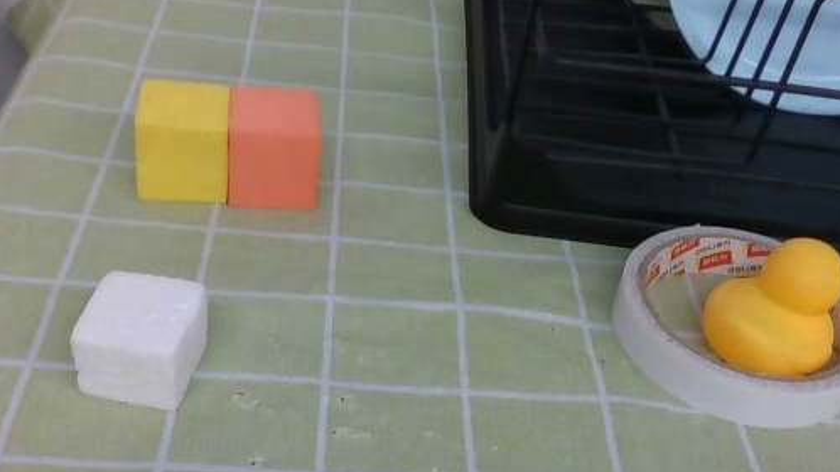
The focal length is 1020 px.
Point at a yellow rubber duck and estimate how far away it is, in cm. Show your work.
Position in the image: (766, 322)
Opposite edges: (758, 371), (788, 240)
Apparent span = √((788 − 758)² + (371 − 240)²) = 134 px
Physical span ≈ 5.0 cm
Depth = focal length × physical span / apparent span = 1020 × 5.0 / 134 = 38.1 cm
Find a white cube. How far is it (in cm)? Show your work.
Position in the image: (140, 327)
Opposite edges: (126, 402), (150, 275)
Apparent span = √((150 − 126)² + (402 − 275)²) = 129 px
Physical span ≈ 4.3 cm
Depth = focal length × physical span / apparent span = 1020 × 4.3 / 129 = 34.0 cm
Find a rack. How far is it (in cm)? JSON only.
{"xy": [609, 139], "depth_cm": 45.1}
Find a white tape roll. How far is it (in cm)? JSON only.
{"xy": [759, 400], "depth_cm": 34.9}
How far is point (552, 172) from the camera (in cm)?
41.2
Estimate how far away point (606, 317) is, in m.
0.39
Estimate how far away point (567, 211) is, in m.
0.42
